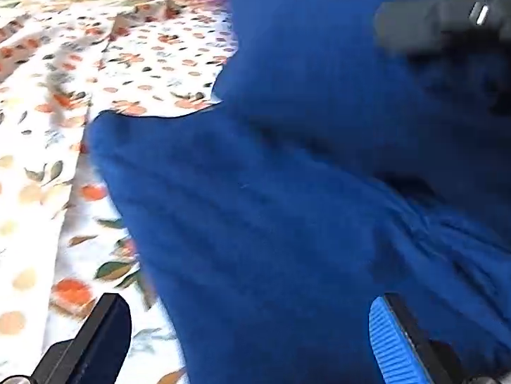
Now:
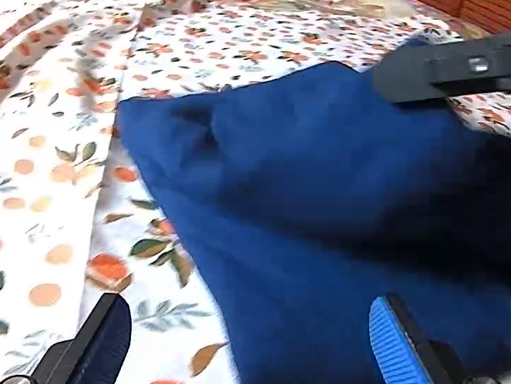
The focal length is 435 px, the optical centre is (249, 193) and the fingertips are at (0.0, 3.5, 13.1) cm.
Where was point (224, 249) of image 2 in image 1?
[185, 273]
